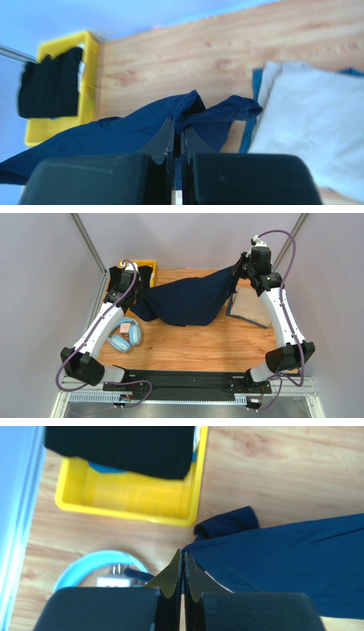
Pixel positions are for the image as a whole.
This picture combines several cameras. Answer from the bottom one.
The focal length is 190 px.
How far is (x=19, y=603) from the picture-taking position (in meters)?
0.359

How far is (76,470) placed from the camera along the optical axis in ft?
1.136

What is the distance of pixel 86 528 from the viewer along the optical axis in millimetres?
376

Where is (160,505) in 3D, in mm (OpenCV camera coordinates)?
(-50, -52, 387)

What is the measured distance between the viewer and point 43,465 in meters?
0.381

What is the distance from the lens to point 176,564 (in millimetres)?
111

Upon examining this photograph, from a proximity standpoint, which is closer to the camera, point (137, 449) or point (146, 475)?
point (137, 449)

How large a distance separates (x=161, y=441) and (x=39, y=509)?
283mm

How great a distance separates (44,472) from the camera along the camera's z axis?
1.245 feet

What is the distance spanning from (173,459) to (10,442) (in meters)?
0.344

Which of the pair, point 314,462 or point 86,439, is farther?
point 314,462

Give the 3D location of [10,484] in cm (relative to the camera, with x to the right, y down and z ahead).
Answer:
(-36.4, -9.6, 38.2)

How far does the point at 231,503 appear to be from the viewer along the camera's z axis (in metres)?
0.394

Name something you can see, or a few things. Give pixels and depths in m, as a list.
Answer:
- black t-shirt (119, 447): 0.324 m

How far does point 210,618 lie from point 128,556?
325 mm

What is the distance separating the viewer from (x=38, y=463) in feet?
1.274

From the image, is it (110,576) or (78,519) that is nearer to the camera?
(110,576)

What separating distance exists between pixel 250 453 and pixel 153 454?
213mm
